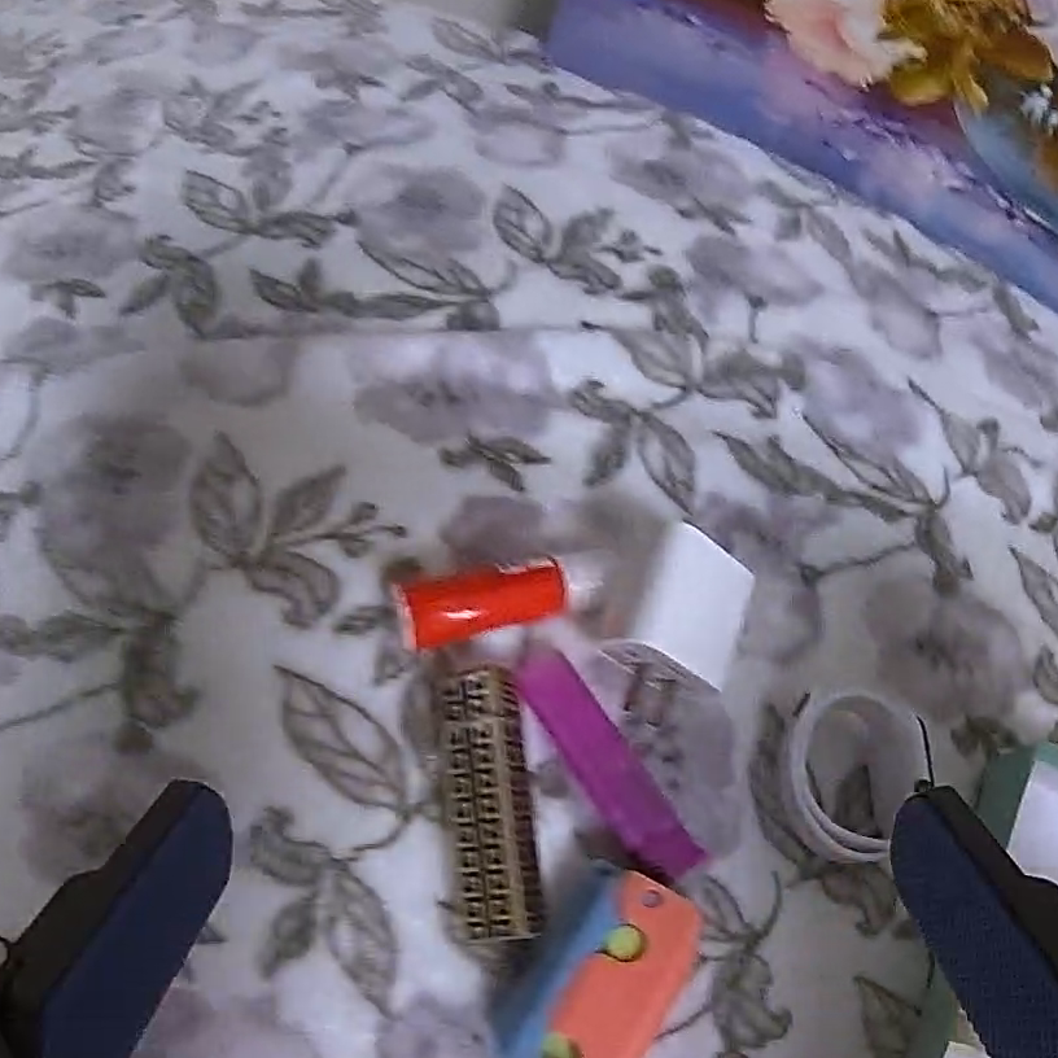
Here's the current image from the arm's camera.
Would taping a card over the left half of the image leave the floral cloth at 4,486 mostly uncovered?
No.
In normalised coordinates running from -1 at the right edge to +1 at the left edge, is the floral cloth at 4,486's horizontal coordinate positive or negative?
Positive.
